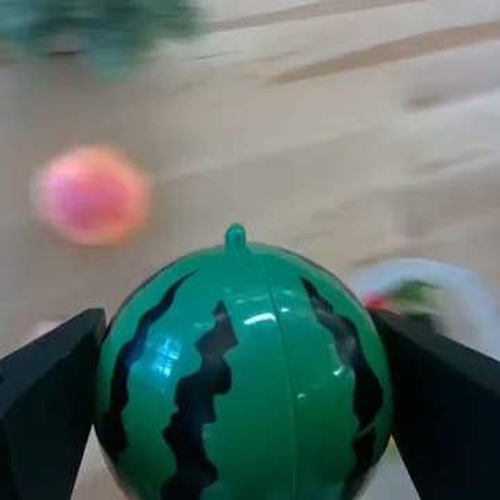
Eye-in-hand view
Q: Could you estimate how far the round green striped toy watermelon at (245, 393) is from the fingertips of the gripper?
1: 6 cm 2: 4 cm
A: 2
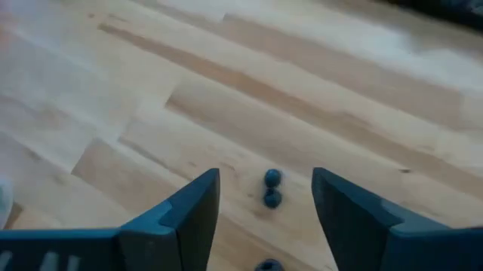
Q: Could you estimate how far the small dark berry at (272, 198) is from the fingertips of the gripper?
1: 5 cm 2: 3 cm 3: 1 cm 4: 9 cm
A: 4
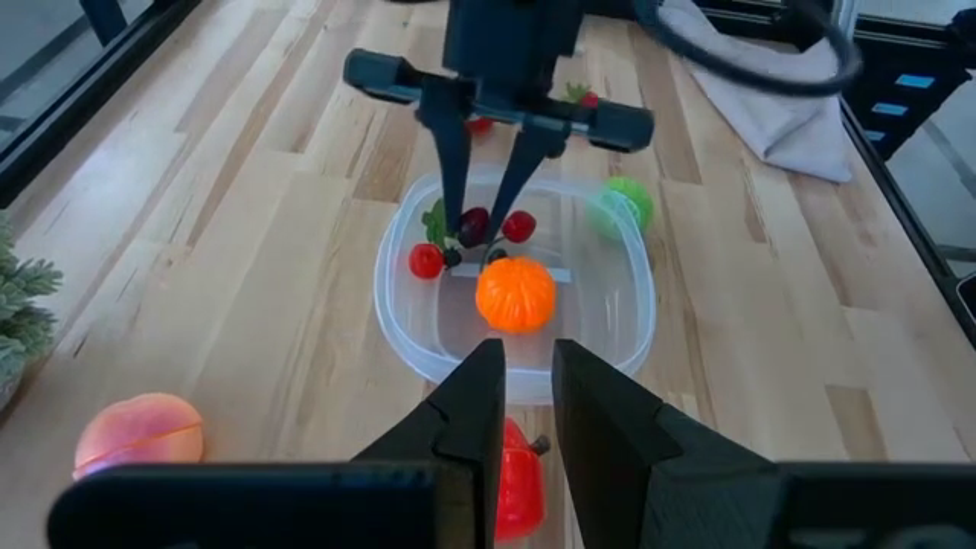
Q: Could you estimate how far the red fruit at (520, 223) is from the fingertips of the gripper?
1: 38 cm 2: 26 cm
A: 2
